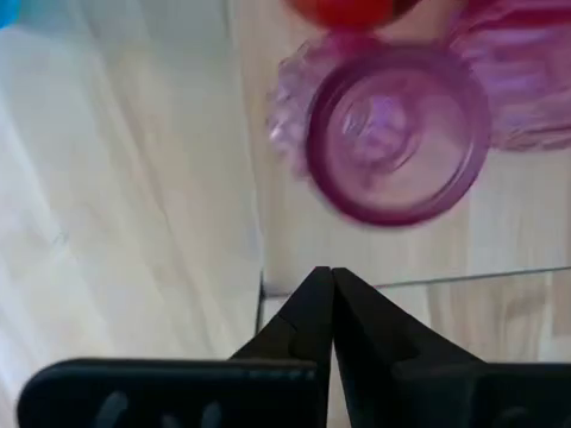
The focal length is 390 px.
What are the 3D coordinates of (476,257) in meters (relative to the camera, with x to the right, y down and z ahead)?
(0.104, 0.024, 0.205)

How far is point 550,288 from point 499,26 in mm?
199

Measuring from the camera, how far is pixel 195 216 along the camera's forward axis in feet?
0.81

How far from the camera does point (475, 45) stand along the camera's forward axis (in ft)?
0.50

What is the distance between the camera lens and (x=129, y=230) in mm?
249

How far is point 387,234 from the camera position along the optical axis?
0.20m

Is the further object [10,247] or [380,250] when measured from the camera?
[10,247]

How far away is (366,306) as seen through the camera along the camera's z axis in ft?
0.26

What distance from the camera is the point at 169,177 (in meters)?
0.24

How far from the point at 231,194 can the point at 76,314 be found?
13.9cm

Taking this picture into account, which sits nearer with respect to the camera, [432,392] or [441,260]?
[432,392]

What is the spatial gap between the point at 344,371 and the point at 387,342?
26mm

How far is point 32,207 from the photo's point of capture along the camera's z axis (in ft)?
0.80

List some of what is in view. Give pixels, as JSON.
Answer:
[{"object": "pink vase", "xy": [400, 131]}]

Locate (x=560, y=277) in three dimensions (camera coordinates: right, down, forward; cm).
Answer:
(19.3, 4.5, 26.0)

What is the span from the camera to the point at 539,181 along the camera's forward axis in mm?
192

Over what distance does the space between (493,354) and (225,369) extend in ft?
1.01

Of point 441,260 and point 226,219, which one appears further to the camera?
point 226,219
